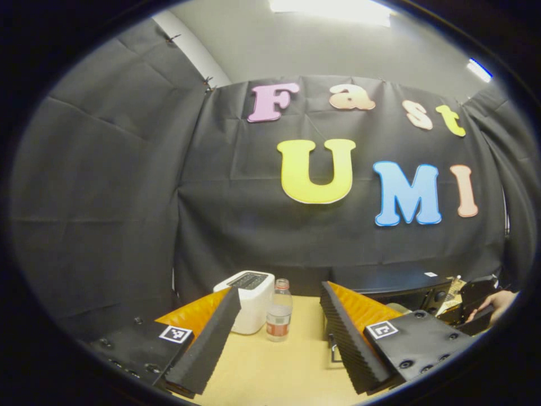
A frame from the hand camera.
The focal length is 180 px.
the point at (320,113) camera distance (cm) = 80.9
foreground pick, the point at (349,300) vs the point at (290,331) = point at (349,300)
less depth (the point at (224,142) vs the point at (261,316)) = point at (261,316)
